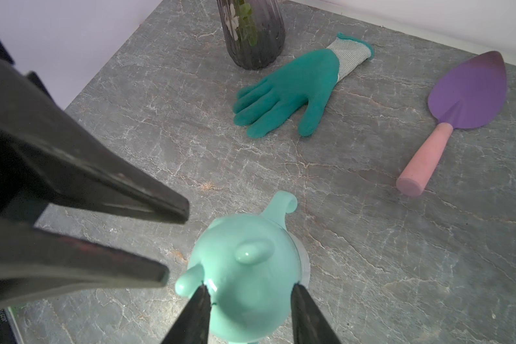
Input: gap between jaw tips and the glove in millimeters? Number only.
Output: 313
